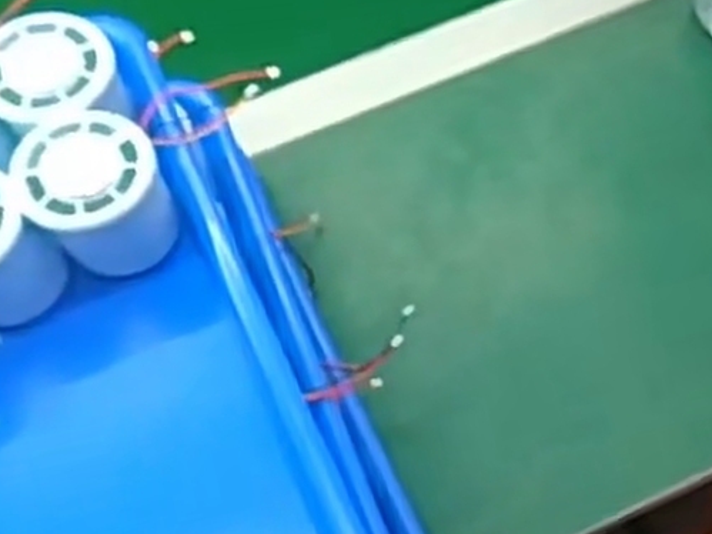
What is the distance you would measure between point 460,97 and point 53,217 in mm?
283

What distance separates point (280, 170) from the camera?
28.64 inches

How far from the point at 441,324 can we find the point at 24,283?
0.697 feet

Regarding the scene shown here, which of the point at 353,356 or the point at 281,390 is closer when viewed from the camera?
the point at 281,390

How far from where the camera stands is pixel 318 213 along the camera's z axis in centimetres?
70.6

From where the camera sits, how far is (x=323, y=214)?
2.324 ft

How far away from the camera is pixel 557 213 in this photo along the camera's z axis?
0.67 m

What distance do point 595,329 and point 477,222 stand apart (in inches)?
3.77

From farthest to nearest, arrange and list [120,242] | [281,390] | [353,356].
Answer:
[353,356], [120,242], [281,390]

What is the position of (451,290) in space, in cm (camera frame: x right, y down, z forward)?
(5.6, 1.4, 66.2)

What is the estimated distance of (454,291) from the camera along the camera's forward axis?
66.1cm

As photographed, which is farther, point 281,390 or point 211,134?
point 211,134

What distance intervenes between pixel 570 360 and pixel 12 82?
311 millimetres

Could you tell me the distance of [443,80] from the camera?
0.73m

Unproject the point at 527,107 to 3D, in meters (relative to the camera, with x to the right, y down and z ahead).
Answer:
(0.107, -0.100, 0.710)

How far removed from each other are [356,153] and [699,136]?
8.38 inches

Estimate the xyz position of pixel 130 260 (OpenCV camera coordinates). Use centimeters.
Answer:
(-10.1, -0.3, 57.5)

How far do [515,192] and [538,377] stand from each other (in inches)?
4.63

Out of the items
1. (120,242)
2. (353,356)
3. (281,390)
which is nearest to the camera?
(281,390)

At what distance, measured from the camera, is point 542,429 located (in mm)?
633

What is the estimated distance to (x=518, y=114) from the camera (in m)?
0.71

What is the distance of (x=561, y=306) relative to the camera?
25.60 inches
